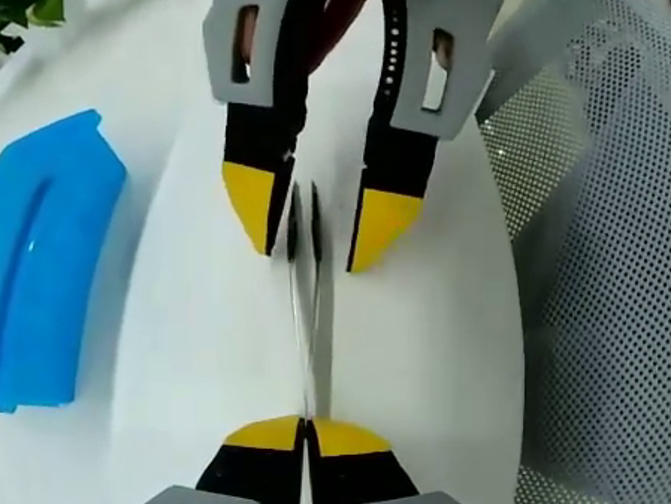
Q1. Using depth, how far is pixel [166, 121] from pixel [196, 68] (centimetres)?
A1. 7.1 centimeters

Q2. How far does the camera sit from pixel [405, 434] (centimetres)?
A2. 11.8 centimeters

Q3. How long would a straight line from pixel [422, 75] to pixel [112, 187] be (centimetres)?
A3. 18.1 centimeters

